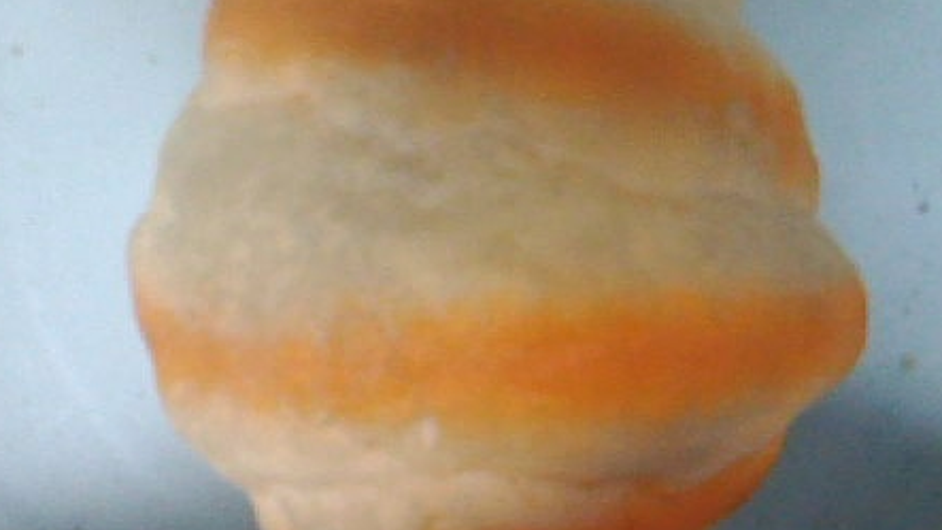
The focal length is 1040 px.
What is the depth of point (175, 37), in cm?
13.6
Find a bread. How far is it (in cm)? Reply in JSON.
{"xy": [498, 299], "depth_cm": 10.9}
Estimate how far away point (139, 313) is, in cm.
11.7
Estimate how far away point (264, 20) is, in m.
0.118
